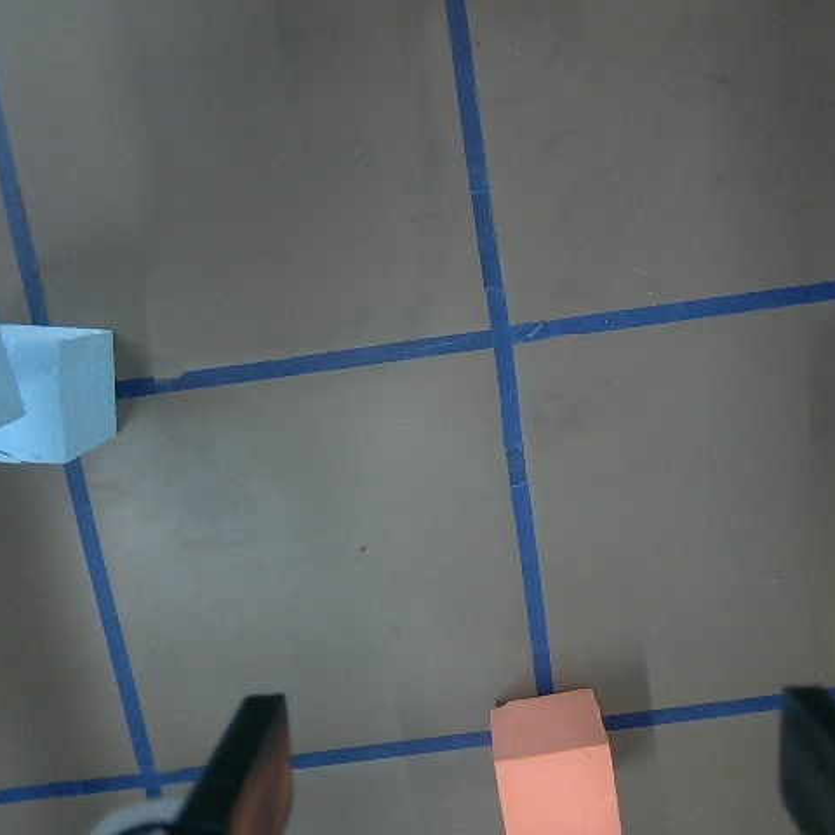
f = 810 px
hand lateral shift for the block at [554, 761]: Right: 3.1 centimetres.
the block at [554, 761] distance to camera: 42.1 centimetres.
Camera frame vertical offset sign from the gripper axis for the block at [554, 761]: Down.
